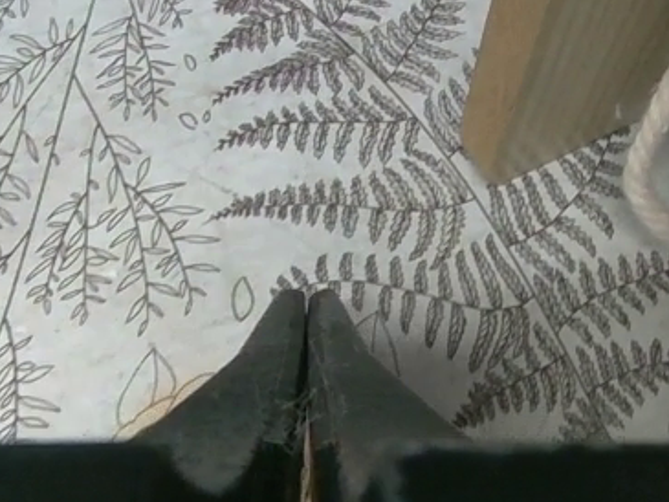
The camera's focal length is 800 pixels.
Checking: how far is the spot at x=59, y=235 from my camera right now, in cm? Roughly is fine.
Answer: Looks like 17 cm.
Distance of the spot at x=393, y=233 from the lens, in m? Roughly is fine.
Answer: The depth is 0.17 m.
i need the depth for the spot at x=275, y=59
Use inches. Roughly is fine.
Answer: Approximately 7 in.
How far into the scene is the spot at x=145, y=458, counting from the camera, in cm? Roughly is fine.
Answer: Around 4 cm.
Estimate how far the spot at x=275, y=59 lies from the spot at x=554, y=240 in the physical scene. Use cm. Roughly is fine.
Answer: I get 8 cm.
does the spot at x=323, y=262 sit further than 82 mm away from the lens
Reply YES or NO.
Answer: YES
